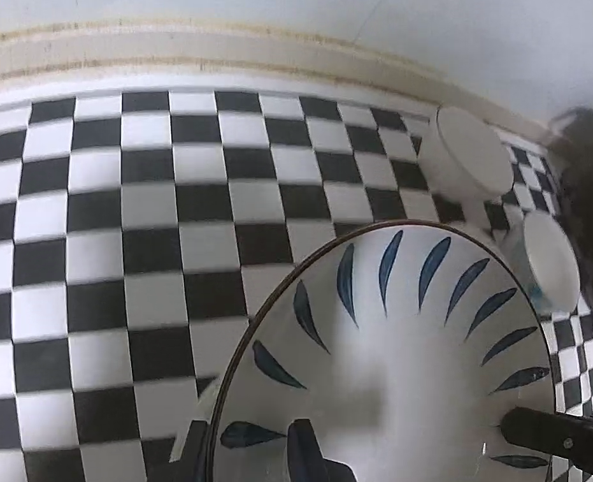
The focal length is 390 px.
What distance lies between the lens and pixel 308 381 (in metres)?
0.160

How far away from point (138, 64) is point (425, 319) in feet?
1.287

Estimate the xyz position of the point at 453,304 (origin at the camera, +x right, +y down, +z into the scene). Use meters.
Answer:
(0.081, 0.029, 0.188)

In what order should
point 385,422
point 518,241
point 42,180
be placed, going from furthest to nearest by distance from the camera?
point 518,241
point 42,180
point 385,422

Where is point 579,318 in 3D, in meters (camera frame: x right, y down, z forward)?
(0.451, 0.090, 0.496)

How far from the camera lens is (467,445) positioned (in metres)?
0.177

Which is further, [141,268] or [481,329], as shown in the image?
[141,268]

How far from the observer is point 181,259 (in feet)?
1.035

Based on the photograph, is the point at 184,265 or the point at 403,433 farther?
the point at 184,265

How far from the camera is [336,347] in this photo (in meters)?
0.169

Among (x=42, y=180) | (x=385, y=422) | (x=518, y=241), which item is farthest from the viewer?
(x=518, y=241)

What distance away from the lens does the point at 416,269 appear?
18.0 centimetres

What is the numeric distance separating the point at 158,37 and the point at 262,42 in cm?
11.5

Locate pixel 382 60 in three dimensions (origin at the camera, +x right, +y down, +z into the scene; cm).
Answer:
(11.3, -23.6, 46.2)

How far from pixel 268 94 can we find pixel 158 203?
186 mm

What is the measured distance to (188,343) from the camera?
0.290m

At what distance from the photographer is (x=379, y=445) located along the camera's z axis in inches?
6.67

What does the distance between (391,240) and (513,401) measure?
11.7 cm

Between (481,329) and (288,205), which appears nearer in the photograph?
(481,329)

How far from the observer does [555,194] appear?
578 millimetres

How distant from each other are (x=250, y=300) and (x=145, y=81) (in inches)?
10.33

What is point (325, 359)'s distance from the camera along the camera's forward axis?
166mm

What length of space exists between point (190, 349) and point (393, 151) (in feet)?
1.064
